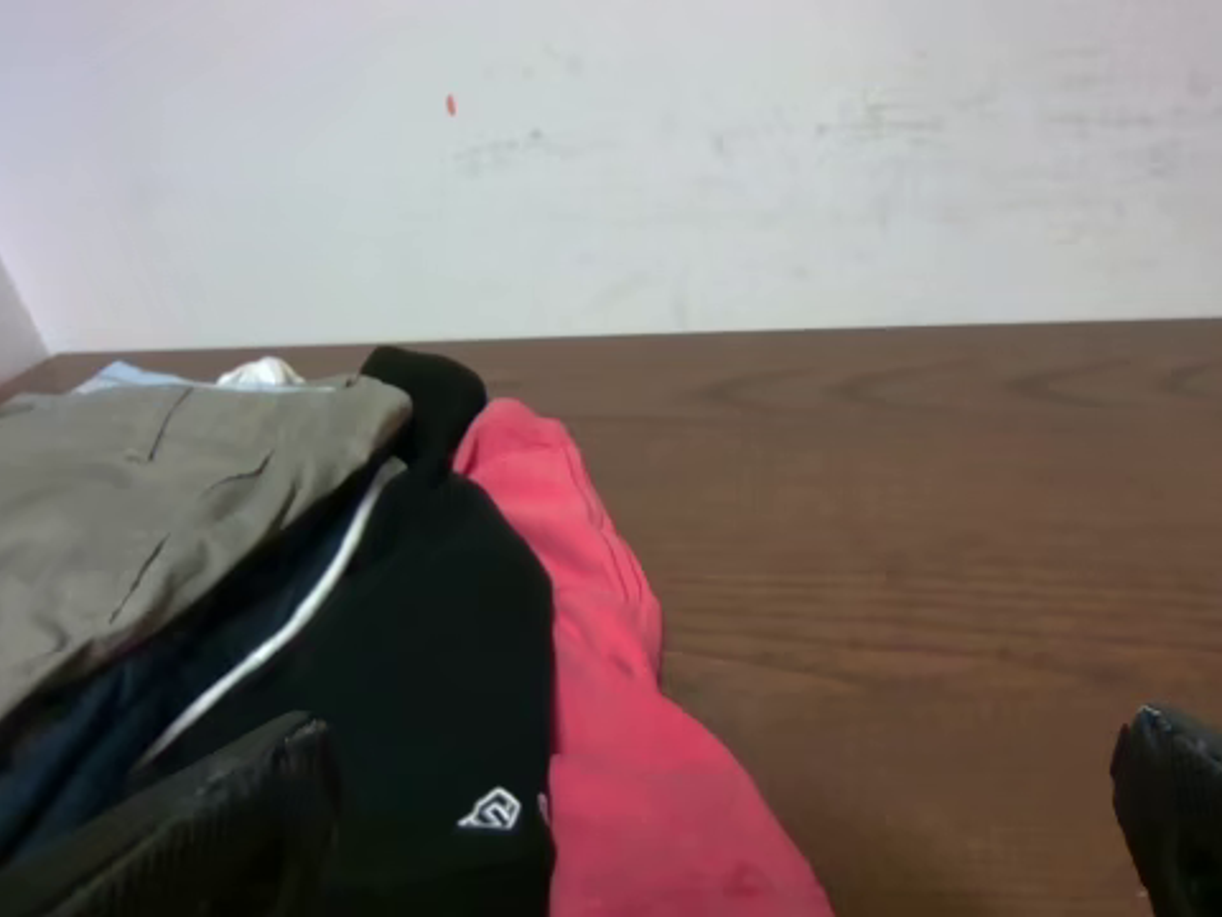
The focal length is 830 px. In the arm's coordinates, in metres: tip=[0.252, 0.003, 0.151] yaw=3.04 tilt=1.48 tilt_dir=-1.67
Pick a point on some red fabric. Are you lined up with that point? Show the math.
Red fabric: at (668, 836)
Where the gripper would land if lowered straight down: below the picture
Gap right in the picture ≈ -0.021 m
Gap up in the picture ≈ 0.089 m
Picture right, in the arm's axes = (cos(yaw), sin(yaw)) = (cos(3.04), sin(3.04)) = (-0.995, 0.101)
Picture up, in the arm's axes = (-sin(yaw), cos(yaw)) = (-0.101, -0.995)
Move = gap right × picture right + gap up × picture up = -0.021 × (-0.995, 0.101) + 0.089 × (-0.101, -0.995) = (0.012, -0.091) m
Target = tip + move = (0.252, 0.003) + (0.012, -0.091) = (0.264, -0.088) m
Distance to move = √(0.012² + (-0.091)²) = 0.092 m
Lined up (within 0.02 m)? 0.092 ≥ 0.02, so no
